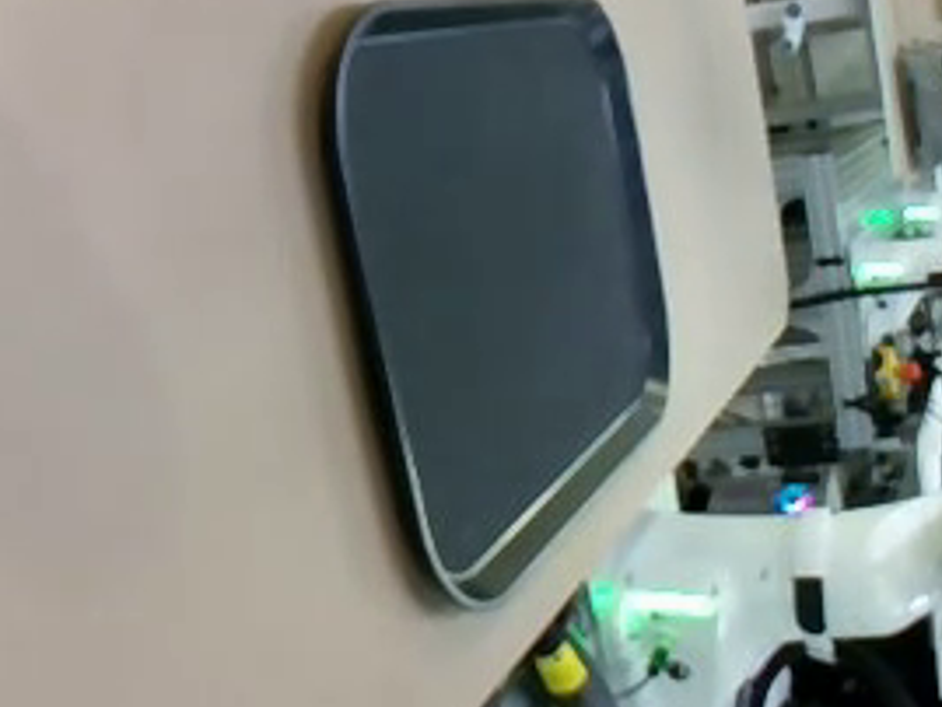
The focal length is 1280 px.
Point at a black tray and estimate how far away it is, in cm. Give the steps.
Pixel: (495, 232)
Edges: (454, 0), (551, 533)
Size in the image = sqrt((551 - 454)^2 + (533 - 0)^2) = 542 px
True size: about 26.1 cm
Distance from the camera = focal length * true size / size in the image = 1280 * 26.1 / 542 = 61.6 cm
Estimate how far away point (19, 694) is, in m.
0.307
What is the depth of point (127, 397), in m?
0.364
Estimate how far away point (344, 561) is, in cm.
46.7
